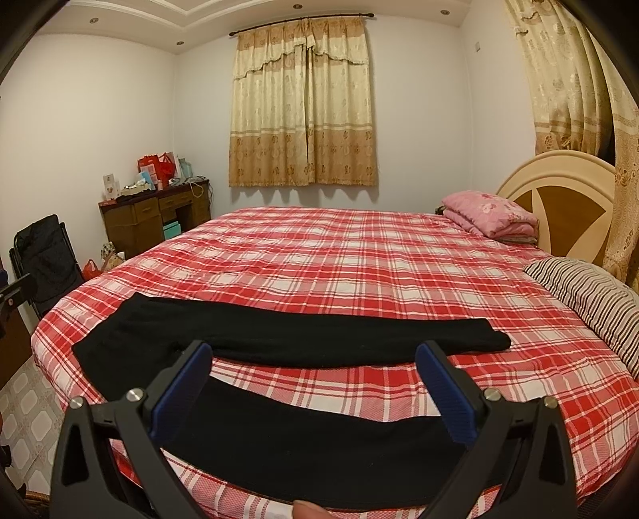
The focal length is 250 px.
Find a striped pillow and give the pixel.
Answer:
(588, 290)

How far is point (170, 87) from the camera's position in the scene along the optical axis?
1.957 metres

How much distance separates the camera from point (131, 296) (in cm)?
48.3

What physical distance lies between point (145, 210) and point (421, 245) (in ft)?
6.509

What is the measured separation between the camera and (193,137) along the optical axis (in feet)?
7.440

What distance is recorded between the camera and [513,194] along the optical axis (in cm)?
109.7

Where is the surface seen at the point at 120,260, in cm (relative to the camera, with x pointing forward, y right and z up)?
(156.7, -158.3, 10.3)

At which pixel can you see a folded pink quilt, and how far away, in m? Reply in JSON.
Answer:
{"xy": [489, 214], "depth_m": 0.922}

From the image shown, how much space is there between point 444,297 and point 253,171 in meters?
2.230

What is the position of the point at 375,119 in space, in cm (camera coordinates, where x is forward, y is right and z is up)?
(185.8, 57.8, 138.8)

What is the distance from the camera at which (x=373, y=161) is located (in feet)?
6.559

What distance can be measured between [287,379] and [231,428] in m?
0.110

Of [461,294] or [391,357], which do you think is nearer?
[391,357]

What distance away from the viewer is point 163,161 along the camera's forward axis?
202.8 cm

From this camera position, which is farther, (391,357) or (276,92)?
(276,92)

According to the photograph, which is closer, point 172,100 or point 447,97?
point 447,97

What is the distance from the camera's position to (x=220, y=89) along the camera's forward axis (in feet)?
6.502

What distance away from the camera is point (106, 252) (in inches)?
63.45

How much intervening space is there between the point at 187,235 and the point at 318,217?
2.168ft
